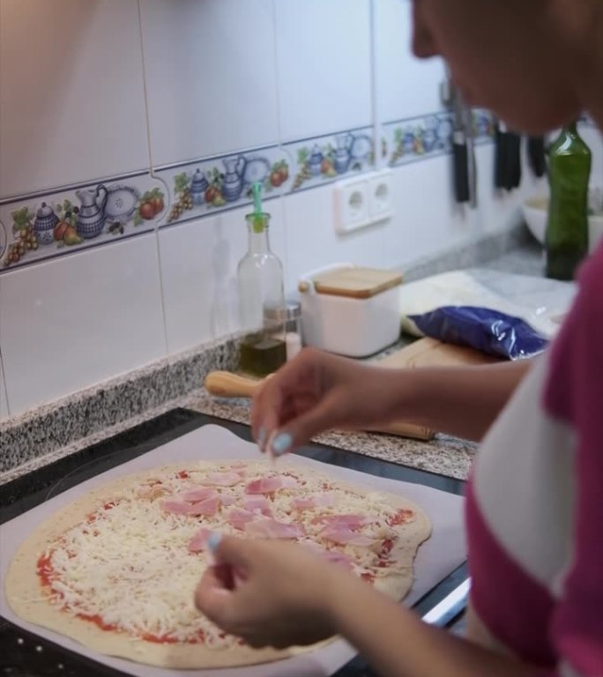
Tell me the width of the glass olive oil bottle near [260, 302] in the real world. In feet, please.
Around 0.2 feet.
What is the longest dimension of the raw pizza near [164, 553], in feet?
Around 1.4 feet.
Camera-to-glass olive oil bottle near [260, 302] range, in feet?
Around 6.4 feet.
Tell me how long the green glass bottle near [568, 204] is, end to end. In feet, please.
Around 0.8 feet.
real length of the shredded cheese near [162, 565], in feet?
Around 1.2 feet.
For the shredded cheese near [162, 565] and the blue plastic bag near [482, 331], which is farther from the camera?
The blue plastic bag.
